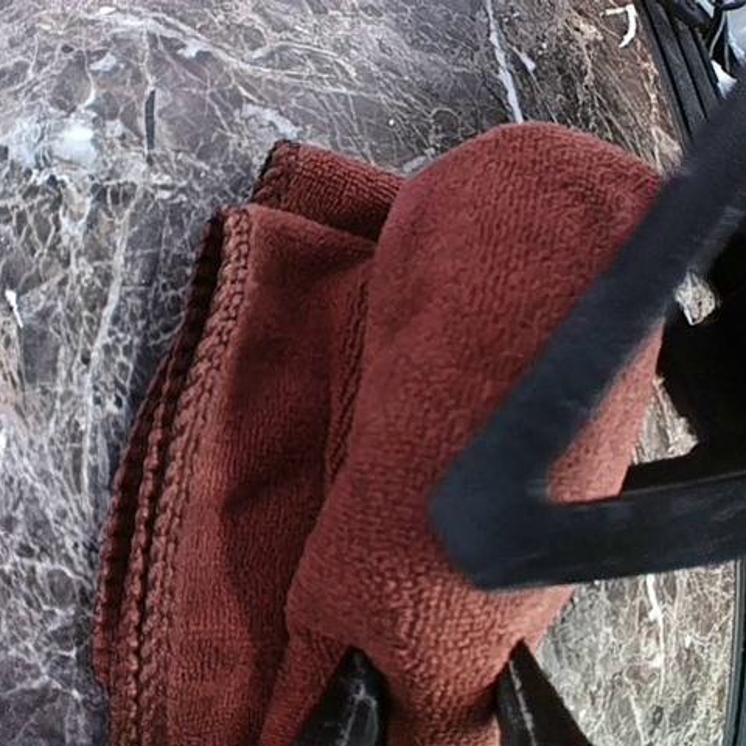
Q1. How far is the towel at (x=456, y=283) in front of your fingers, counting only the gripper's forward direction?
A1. In the gripper's forward direction, the gap from the tips to the towel at (x=456, y=283) measures 1.4 centimeters.

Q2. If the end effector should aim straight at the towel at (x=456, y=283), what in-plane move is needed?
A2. Relative to where the gripper currently aims, the towel at (x=456, y=283) lies 0.2 centimeters right and 6.8 centimeters up.

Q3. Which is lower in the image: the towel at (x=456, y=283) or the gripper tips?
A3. The gripper tips are lower in the image.

